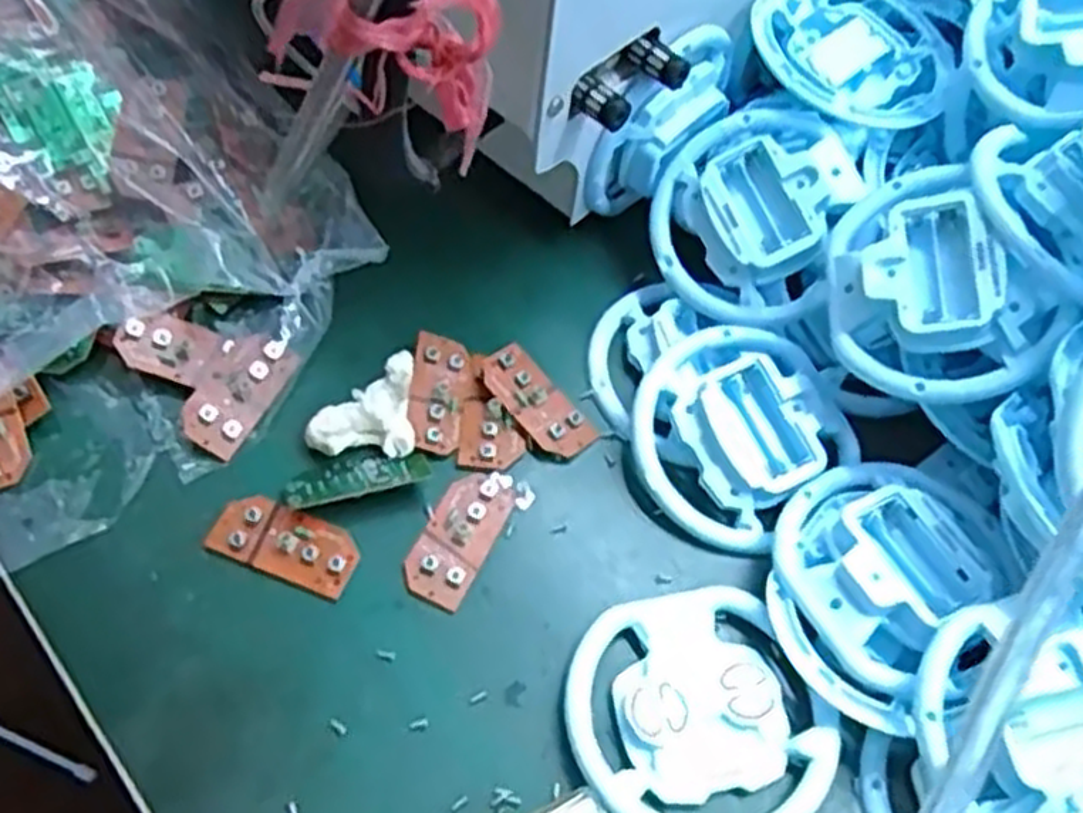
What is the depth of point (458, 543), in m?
0.422
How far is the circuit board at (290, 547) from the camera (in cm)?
41.4
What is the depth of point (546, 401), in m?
0.455
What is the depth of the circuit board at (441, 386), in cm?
45.9
